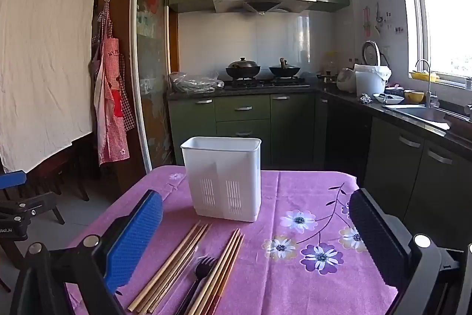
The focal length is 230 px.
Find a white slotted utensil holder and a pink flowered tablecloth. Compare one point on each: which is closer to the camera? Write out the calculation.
White slotted utensil holder: at (223, 178), depth ≈ 40.5 cm
Pink flowered tablecloth: at (292, 293), depth ≈ 26.0 cm
Comparison: 26.0 < 40.5
Closer to the camera: pink flowered tablecloth
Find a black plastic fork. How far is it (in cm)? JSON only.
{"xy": [189, 289], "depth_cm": 26.8}
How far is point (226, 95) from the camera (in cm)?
189.2
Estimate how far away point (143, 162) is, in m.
1.365
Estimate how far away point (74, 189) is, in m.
1.729
